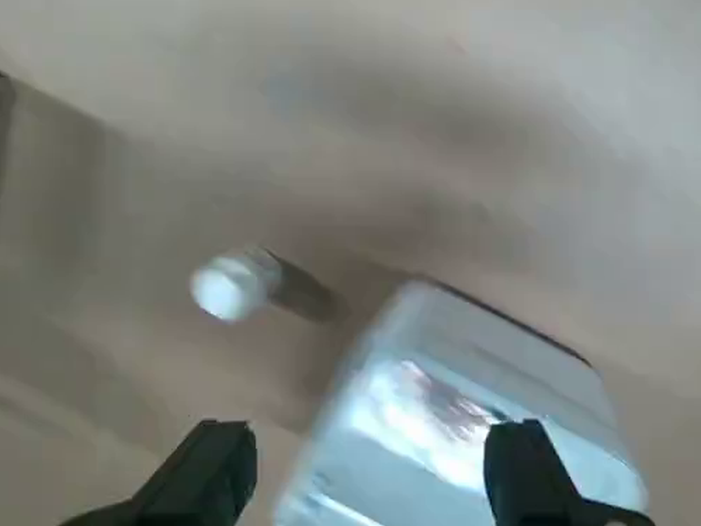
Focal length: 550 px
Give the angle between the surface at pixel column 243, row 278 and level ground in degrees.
88
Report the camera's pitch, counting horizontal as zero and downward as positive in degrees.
67
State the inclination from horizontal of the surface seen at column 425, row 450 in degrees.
4
